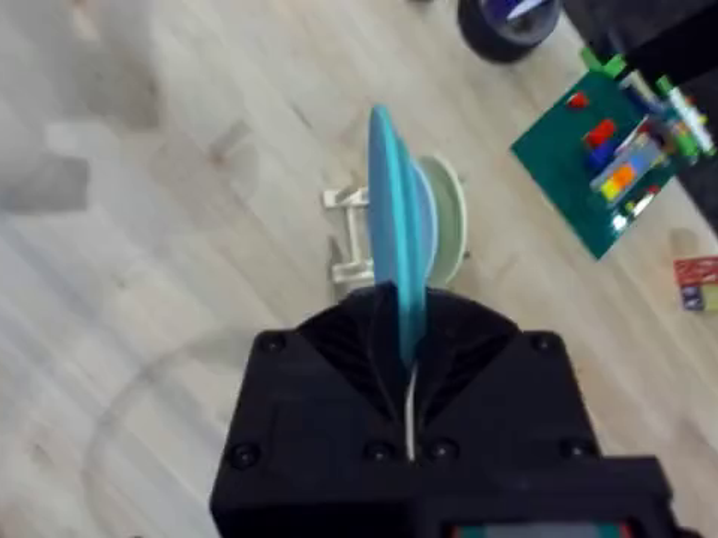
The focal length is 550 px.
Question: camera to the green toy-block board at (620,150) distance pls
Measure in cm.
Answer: 54.2 cm

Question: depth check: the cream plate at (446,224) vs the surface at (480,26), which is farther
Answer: the surface at (480,26)

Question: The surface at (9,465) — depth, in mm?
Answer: 442 mm

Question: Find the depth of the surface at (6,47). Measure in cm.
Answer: 45.5 cm

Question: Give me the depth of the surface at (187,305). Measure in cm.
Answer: 47.9 cm

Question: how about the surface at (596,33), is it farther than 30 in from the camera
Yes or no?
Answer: yes

